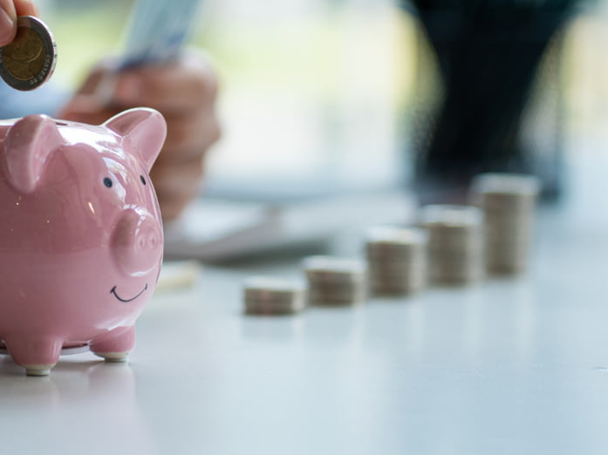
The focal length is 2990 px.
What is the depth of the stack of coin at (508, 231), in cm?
120.9
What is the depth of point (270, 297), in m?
1.088
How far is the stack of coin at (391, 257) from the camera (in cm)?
114.3
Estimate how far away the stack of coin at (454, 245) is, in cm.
117.7
